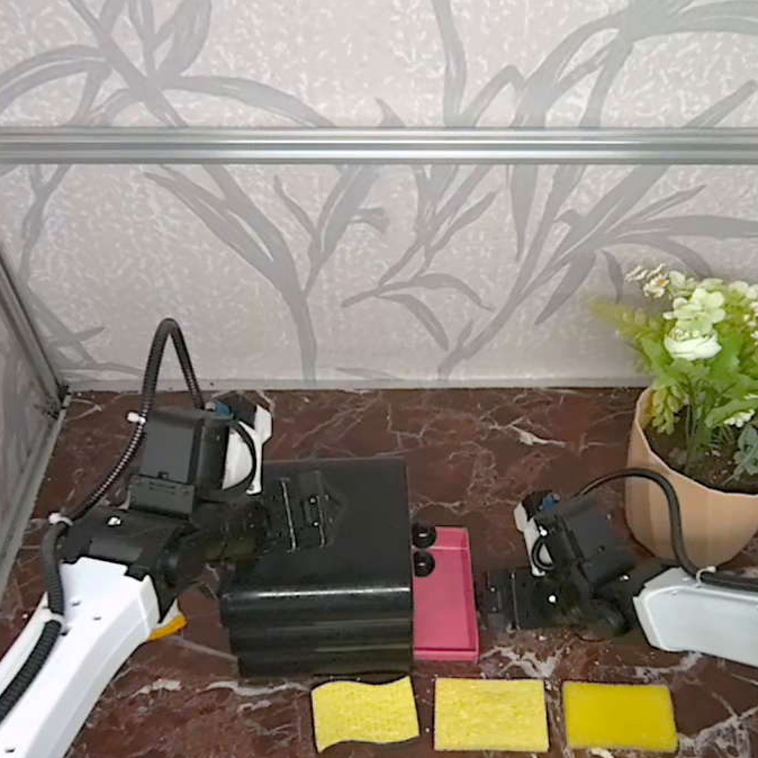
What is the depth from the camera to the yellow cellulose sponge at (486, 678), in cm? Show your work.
True size ≈ 11.9 cm
Edge pixels: (433, 679), (540, 678)
Size in the image = √((540 - 433)² + (679 - 678)²) = 107 px
Focal length ≈ 830 px
Distance from the camera = focal length × true size / size in the image = 830 × 11.9 / 107 = 92.3 cm
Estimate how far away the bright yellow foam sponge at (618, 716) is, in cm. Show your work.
True size ≈ 12.1 cm
Edge pixels: (562, 716), (674, 716)
Size in the image = 674 - 562 = 112 px
Distance from the camera = focal length × true size / size in the image = 830 × 12.1 / 112 = 89.7 cm
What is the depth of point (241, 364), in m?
1.24
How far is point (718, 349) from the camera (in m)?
0.85
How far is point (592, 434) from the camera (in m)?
1.18
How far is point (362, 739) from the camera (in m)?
0.88
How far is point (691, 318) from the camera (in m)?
0.86
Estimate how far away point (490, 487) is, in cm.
111.7
